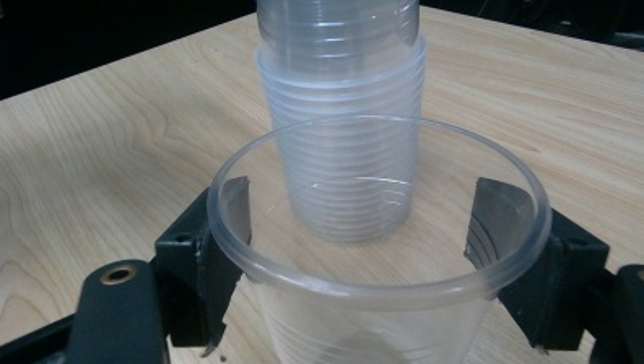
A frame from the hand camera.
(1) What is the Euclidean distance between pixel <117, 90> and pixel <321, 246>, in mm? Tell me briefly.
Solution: Pixel <321, 246> lies at a distance from pixel <117, 90> of about 288 millimeters.
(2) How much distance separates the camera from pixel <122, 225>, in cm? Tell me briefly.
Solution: The camera is separated from pixel <122, 225> by 20.8 centimeters.
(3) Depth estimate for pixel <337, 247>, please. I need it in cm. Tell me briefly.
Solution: Seen from the camera, pixel <337, 247> lies at a depth of 18.1 centimeters.
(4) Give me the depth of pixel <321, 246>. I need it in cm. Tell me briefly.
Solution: From the viewpoint of this photo, pixel <321, 246> is 18.1 centimeters away.
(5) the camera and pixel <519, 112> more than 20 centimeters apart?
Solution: Yes
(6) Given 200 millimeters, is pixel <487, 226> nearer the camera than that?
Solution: Yes
